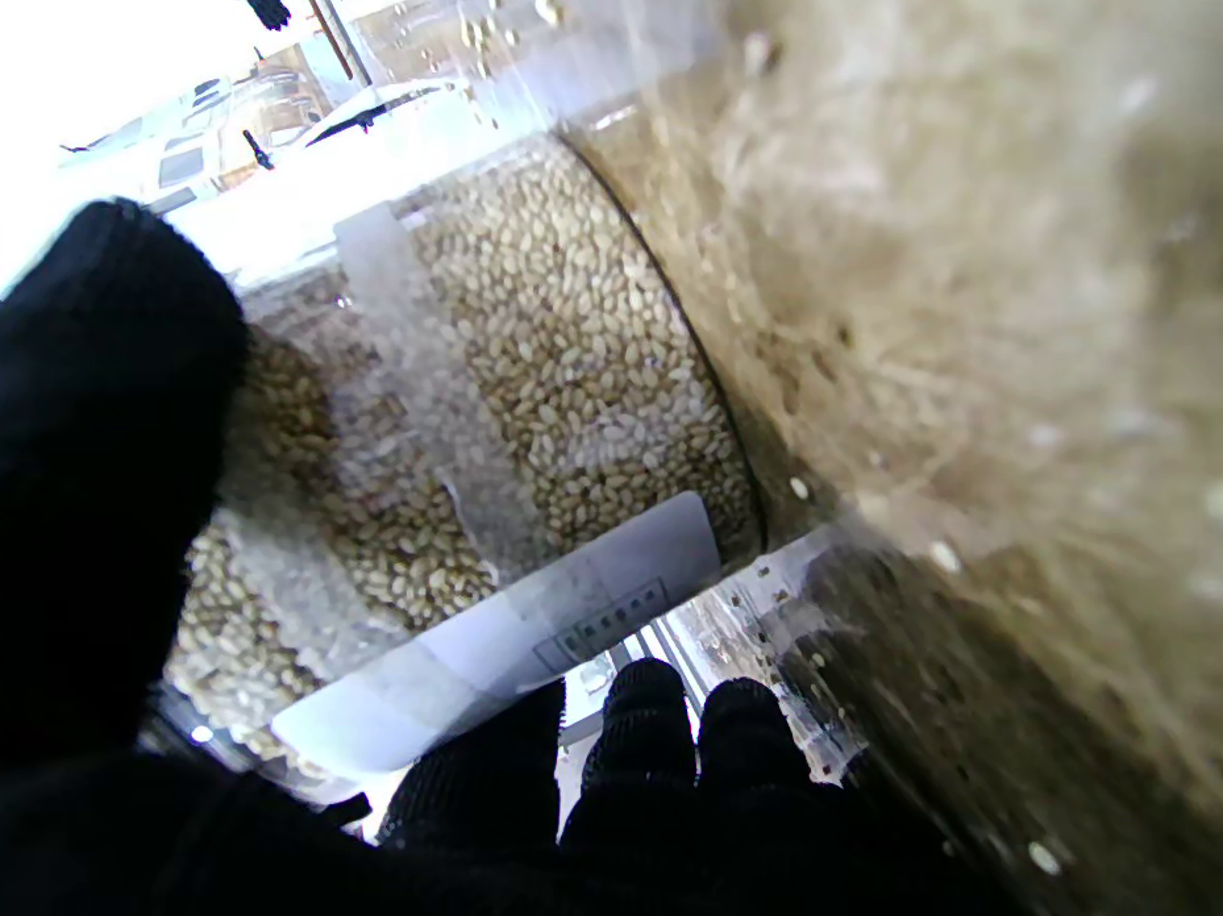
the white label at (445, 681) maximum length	5.8 centimeters
